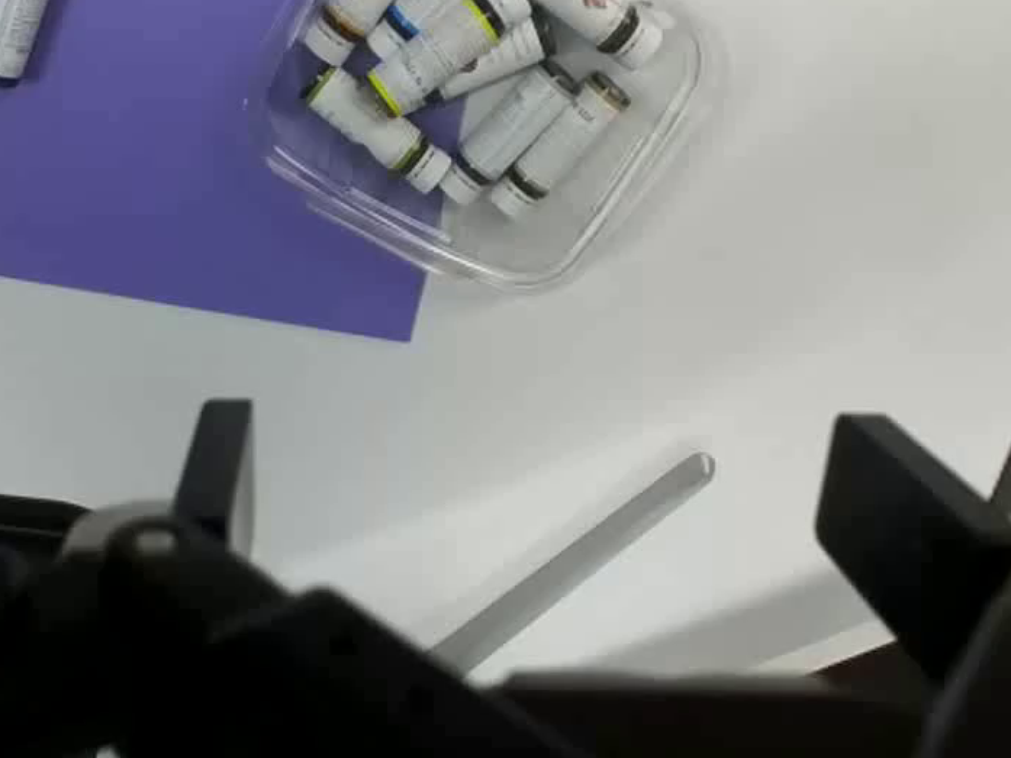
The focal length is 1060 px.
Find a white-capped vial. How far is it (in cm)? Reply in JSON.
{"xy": [576, 128], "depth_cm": 50.6}
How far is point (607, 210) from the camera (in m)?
0.535
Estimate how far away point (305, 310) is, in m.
0.590
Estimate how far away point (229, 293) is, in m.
0.586
